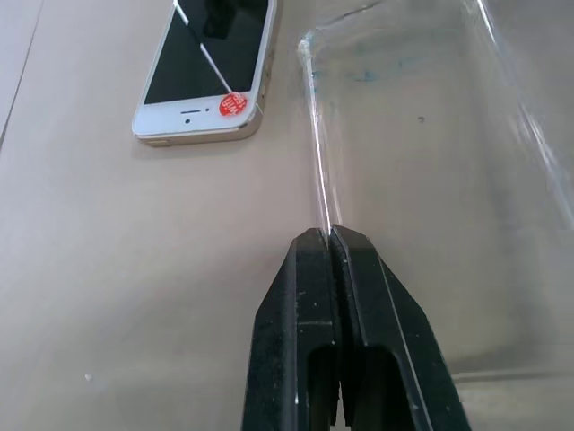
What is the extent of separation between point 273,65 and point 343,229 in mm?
71

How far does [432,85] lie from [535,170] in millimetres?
39

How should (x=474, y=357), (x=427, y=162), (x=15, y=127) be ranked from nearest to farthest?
(x=474, y=357) → (x=427, y=162) → (x=15, y=127)

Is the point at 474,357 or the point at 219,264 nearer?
the point at 474,357

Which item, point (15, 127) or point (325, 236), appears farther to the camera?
point (15, 127)

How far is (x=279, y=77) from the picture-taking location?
0.13 metres

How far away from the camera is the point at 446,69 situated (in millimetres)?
109

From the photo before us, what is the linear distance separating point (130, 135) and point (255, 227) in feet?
0.23

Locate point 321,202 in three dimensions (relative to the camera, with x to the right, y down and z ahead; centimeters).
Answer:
(1.0, -0.4, 10.4)

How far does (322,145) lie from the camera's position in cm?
11.2

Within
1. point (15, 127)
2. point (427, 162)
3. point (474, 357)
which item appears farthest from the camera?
point (15, 127)

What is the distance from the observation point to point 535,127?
94mm

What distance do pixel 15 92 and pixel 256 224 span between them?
0.17 meters

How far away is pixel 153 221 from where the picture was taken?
12.0cm

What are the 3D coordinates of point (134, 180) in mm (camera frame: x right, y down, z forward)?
(-56, -14, 130)

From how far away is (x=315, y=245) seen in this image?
88mm

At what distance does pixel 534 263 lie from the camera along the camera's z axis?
82 mm

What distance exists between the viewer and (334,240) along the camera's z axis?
9.1 cm

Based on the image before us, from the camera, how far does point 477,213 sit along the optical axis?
0.296ft

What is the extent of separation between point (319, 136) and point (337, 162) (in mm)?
12

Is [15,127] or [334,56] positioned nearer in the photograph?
[334,56]

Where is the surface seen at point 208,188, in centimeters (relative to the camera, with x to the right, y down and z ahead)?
(-2.6, -1.0, 11.8)

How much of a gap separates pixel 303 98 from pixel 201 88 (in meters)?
0.04
